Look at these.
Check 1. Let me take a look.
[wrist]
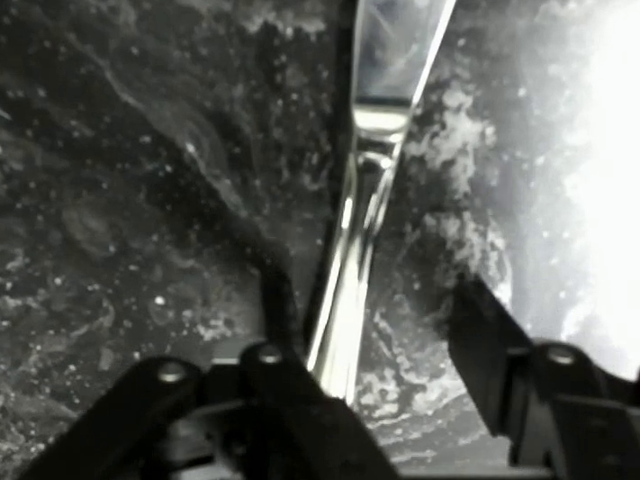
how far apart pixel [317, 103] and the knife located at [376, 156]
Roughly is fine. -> 18 millimeters
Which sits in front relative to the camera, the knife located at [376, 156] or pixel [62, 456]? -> pixel [62, 456]
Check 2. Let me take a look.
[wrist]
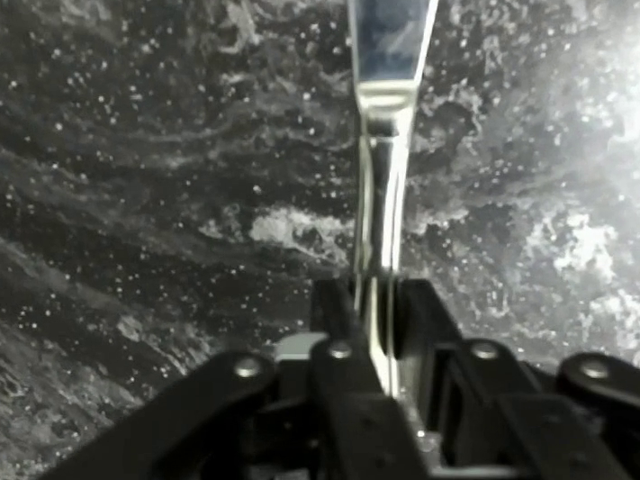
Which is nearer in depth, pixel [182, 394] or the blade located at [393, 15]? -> pixel [182, 394]
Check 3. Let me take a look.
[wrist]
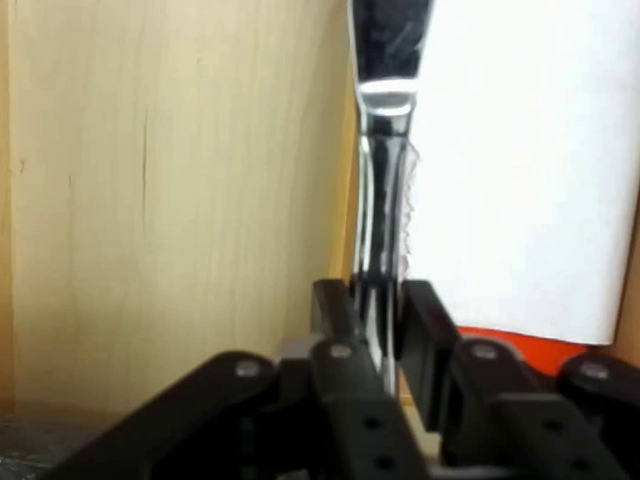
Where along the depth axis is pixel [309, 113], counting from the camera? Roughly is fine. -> 375 millimeters
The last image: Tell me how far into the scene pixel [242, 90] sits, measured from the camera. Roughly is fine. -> 375 millimeters
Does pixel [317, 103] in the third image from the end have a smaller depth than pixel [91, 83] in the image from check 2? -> yes
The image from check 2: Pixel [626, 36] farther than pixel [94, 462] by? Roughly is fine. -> 111 millimeters
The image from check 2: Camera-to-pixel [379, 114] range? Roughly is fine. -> 159 millimeters
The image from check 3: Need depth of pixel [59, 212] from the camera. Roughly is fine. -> 394 millimeters
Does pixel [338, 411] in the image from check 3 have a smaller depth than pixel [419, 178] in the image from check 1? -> yes
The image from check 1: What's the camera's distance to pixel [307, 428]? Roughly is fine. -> 96 millimeters
